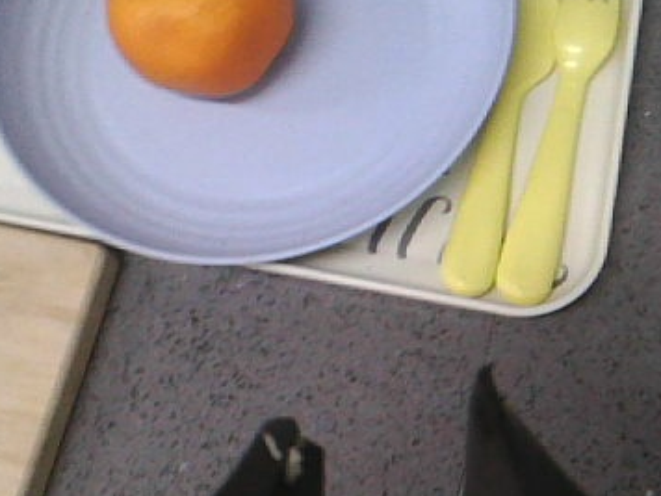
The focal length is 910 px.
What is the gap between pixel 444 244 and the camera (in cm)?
36.3

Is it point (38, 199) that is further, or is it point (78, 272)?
point (38, 199)

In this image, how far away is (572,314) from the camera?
1.152 feet

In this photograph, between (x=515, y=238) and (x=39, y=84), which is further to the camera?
(x=39, y=84)

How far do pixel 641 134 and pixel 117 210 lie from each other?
21.5 centimetres

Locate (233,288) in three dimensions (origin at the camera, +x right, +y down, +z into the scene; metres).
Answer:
(-0.040, 0.017, 0.376)

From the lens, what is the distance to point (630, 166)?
1.202ft

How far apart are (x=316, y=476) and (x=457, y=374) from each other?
24.7cm

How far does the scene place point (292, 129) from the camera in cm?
38.8

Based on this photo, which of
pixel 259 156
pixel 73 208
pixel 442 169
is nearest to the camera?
pixel 442 169

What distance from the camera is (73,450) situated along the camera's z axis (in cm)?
36.4

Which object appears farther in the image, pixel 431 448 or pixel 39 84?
pixel 39 84

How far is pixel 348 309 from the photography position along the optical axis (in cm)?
36.5

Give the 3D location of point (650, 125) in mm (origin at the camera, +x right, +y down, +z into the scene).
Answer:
(132, -50, 370)

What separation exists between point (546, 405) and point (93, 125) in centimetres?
22.4

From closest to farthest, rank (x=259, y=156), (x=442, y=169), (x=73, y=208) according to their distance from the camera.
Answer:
(x=442, y=169), (x=73, y=208), (x=259, y=156)

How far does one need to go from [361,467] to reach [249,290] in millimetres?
84

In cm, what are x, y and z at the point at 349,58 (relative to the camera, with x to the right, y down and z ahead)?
(0.8, -8.2, 39.4)

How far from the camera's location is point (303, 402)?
356 mm

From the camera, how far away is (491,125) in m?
0.37

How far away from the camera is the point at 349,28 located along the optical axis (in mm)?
398

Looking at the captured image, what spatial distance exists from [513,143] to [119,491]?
206 mm

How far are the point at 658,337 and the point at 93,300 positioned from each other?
0.22 metres
